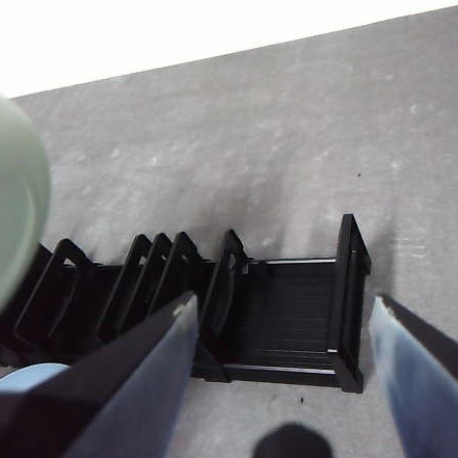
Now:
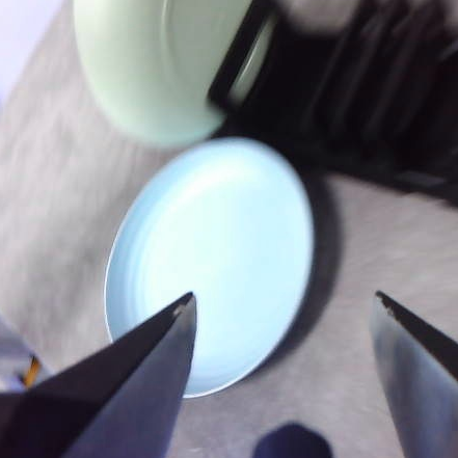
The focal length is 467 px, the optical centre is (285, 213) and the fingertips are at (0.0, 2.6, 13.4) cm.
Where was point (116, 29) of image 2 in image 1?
out of view
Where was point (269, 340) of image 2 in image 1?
out of view
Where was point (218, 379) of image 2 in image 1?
out of view
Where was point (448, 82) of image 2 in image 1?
[203, 287]
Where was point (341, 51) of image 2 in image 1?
[123, 276]
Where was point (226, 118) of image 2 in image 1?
[33, 349]
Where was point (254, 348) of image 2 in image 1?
out of view
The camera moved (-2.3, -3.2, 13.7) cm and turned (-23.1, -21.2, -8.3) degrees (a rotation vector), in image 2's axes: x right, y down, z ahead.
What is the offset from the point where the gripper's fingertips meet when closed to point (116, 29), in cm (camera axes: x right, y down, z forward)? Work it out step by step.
In image 1: out of view, so can't triangulate
Depth ≈ 26.2 cm
Right of the camera = (x − centre x) × depth / focal length = (116 − 285) × 26.2 / 467 = -9.5 cm
Down from the camera = (y − centre y) × depth / focal length = (29 − 213) × 26.2 / 467 = -10.3 cm
Offset = (right, down, depth) − fingertips = (-9.5, -10.3, 26.2) − (0.0, 2.6, 13.4) = (-9.5, -12.9, 12.8) cm
Is that point where the fingertips would close? no
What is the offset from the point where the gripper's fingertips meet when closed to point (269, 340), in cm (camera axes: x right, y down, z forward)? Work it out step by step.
In image 1: out of view, so can't triangulate
Depth ≈ 31.6 cm
Right of the camera = (x − centre x) × depth / focal length = (269 − 285) × 31.6 / 467 = -1.1 cm
Down from the camera = (y − centre y) × depth / focal length = (340 − 213) × 31.6 / 467 = 8.6 cm
Offset = (right, down, depth) − fingertips = (-1.1, 8.6, 31.6) − (0.0, 2.6, 13.4) = (-1.1, 6.0, 18.2) cm
Is that point where the fingertips would close? no
